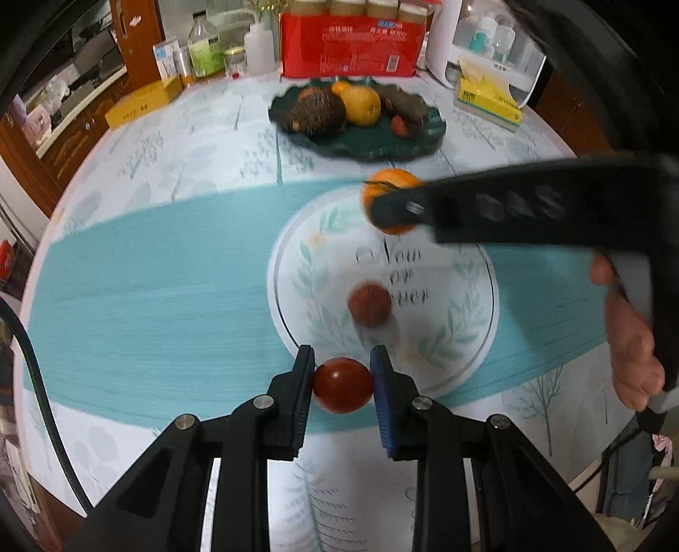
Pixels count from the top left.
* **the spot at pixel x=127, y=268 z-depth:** 20.3 centimeters
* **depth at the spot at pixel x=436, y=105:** 36.4 centimeters
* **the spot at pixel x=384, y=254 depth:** 22.0 centimeters
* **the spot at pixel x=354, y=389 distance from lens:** 10.3 centimeters
